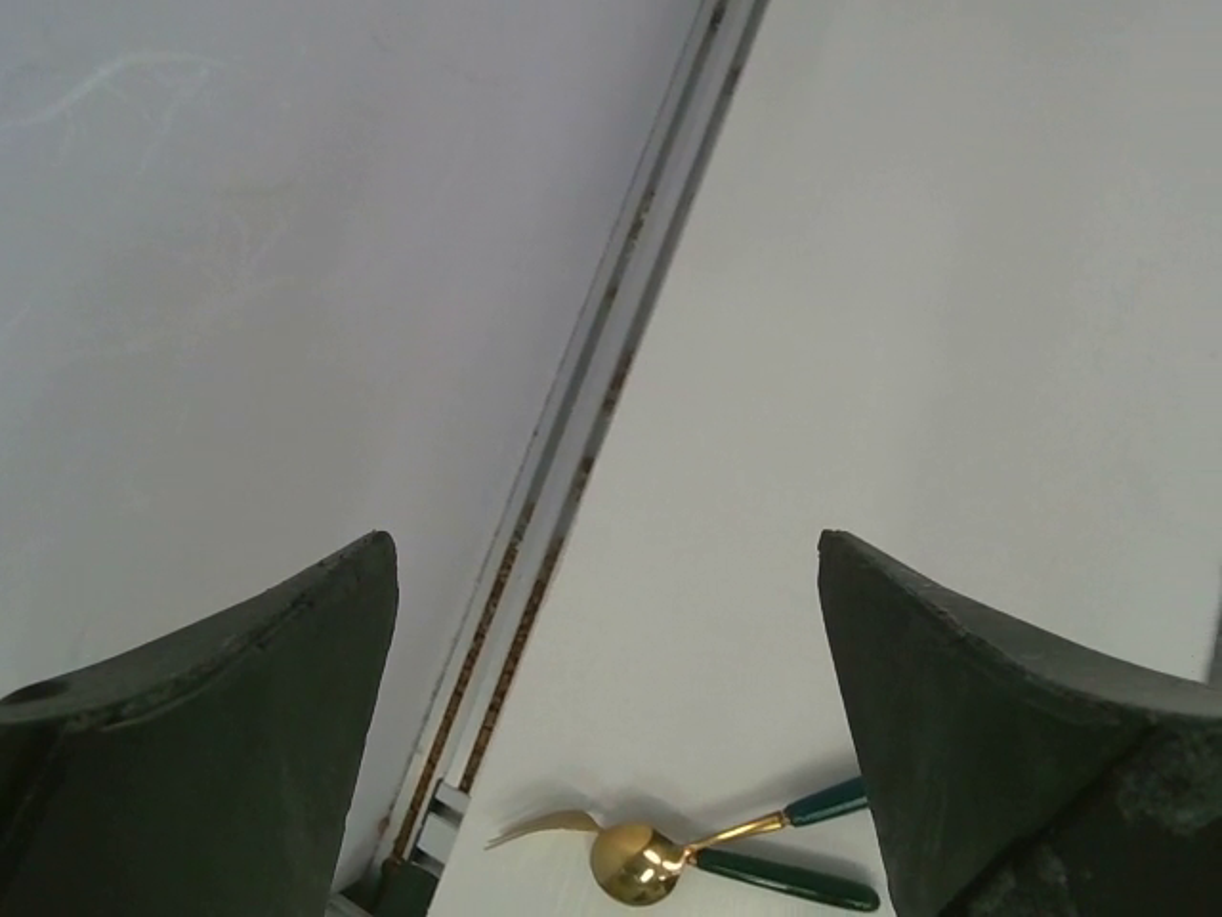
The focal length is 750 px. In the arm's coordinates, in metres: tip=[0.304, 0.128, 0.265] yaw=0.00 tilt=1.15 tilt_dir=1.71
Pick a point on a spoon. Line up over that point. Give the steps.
Spoon: pixel (638, 864)
Spot straight below the gripper: (766, 613)
Offset right in the picture ≈ -0.068 m
Offset up in the picture ≈ -0.121 m
Picture right, in the arm's axes = (cos(yaw), sin(yaw)) = (cos(0.00), sin(0.00)) = (1.000, 0.000)
Picture up, in the arm's axes = (-sin(yaw), cos(yaw)) = (0.000, 1.000)
Move = offset right × picture right + offset up × picture up = -0.068 × (1.000, 0.000) + (-0.121) × (0.000, 1.000) = (-0.068, -0.121) m
New position = tip + move = (0.304, 0.128) + (-0.068, -0.121) = (0.236, 0.007) m
Length of the move = √((-0.068)² + (-0.121)²) = 0.139 m
Lined up already (within 0.02 m)? 0.139 ≥ 0.02, so no
